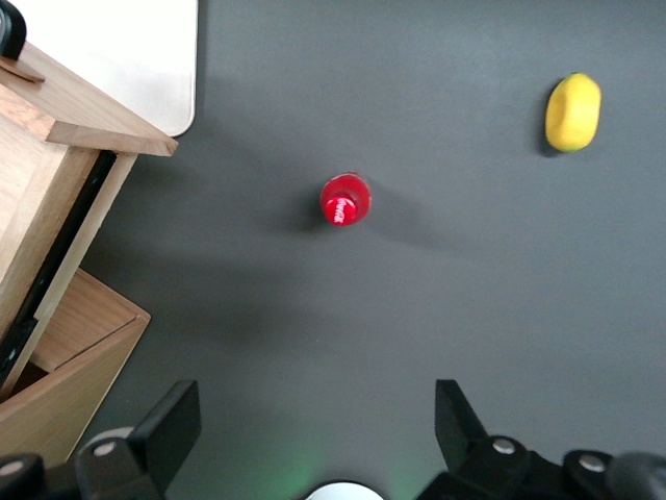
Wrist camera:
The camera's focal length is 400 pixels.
I want the depth gap: how far behind the spot at pixel (463, 410) is the spot at pixel (638, 407)? Roughly is fine. Say it as you would aloud.
Eighteen inches.
